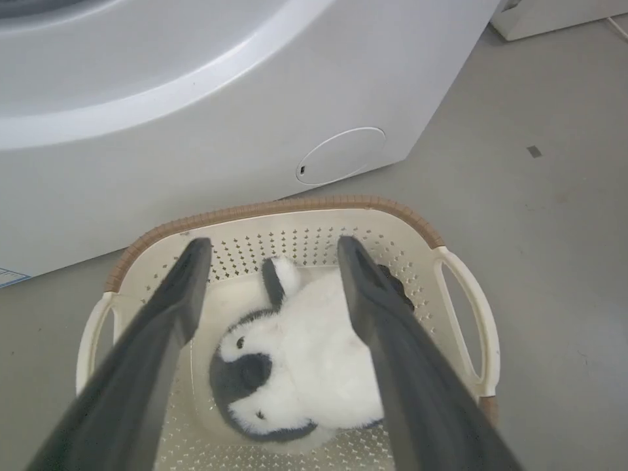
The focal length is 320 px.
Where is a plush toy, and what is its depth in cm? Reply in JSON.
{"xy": [294, 380], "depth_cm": 27.9}
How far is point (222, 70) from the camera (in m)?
0.226
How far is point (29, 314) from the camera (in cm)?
42.7
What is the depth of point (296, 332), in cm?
29.1
